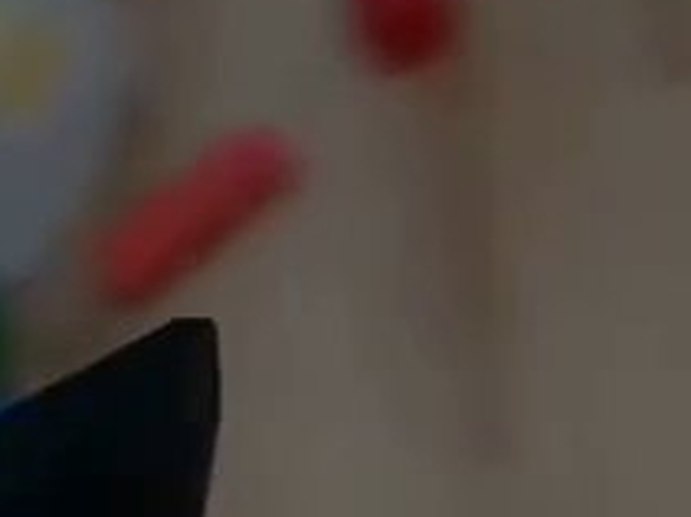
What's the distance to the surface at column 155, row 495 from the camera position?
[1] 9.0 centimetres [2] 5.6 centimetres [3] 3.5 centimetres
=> 1
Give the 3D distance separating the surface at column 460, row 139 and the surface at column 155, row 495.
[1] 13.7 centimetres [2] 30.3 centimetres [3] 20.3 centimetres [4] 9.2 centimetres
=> 2
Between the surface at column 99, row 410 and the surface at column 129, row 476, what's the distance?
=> 0.5 centimetres
